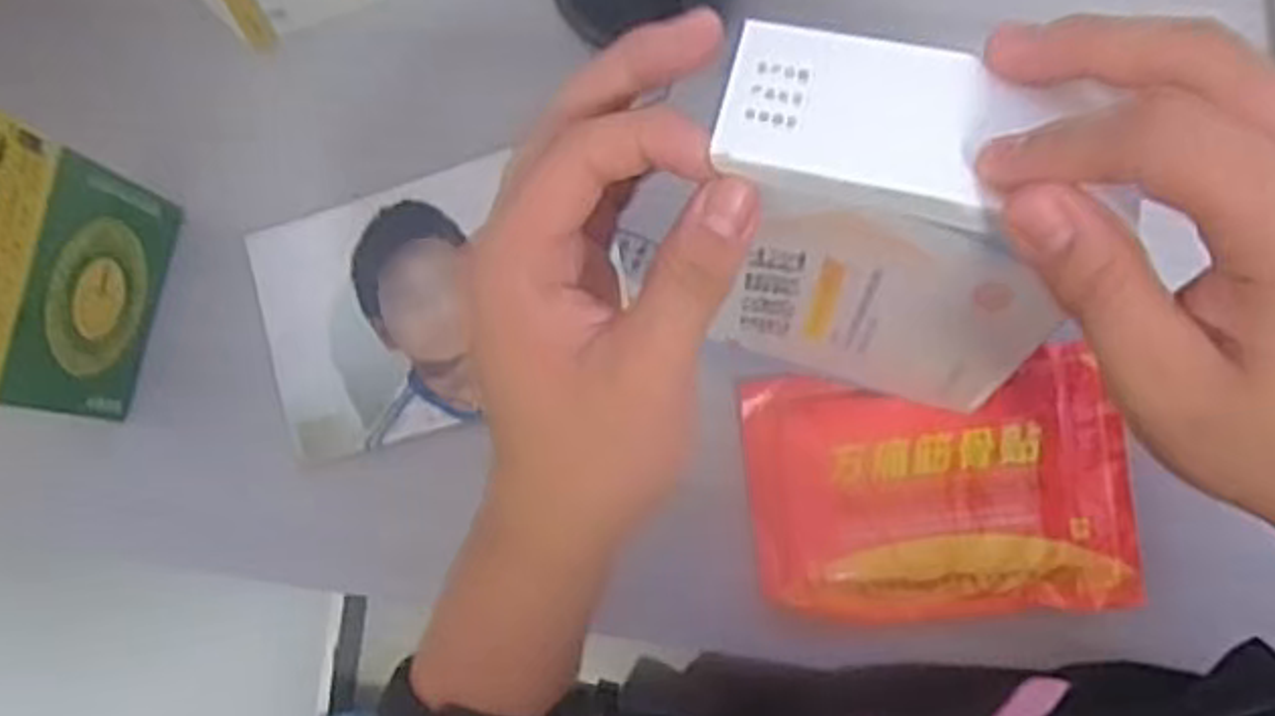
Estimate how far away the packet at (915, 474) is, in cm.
43.0
